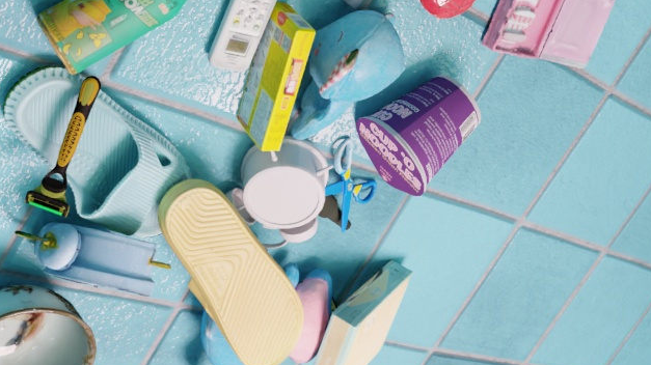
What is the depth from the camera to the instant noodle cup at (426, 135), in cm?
120.5
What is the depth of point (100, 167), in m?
0.978
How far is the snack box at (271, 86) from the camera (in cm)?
105.9
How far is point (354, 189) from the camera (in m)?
1.215
